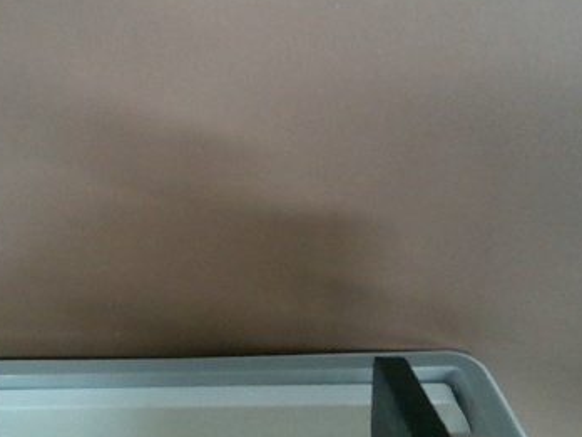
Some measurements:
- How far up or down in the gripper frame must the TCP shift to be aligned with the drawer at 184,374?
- down: 2.1 in
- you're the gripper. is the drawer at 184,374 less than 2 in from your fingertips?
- no
